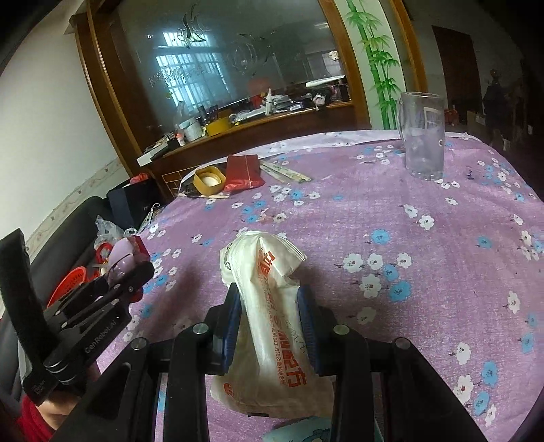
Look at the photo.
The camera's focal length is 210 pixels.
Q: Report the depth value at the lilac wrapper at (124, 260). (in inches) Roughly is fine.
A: 6 in.
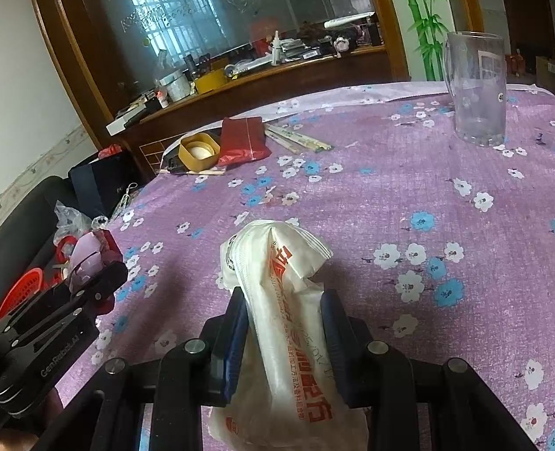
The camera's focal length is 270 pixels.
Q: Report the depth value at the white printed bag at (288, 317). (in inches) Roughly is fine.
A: 4 in.
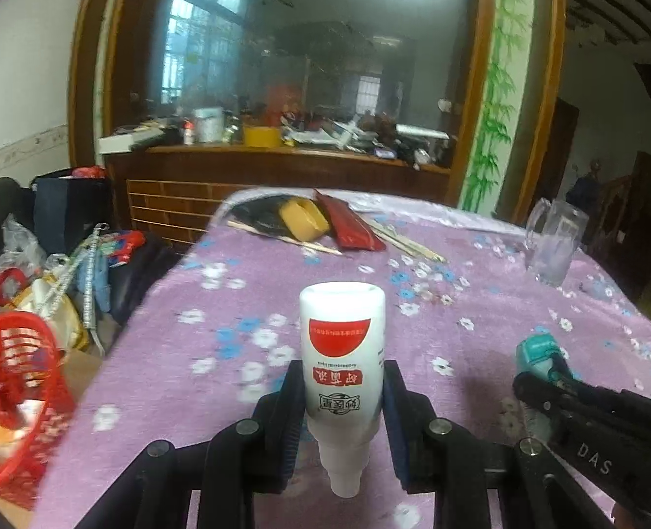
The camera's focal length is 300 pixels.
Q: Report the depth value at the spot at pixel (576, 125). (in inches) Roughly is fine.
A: 120 in.
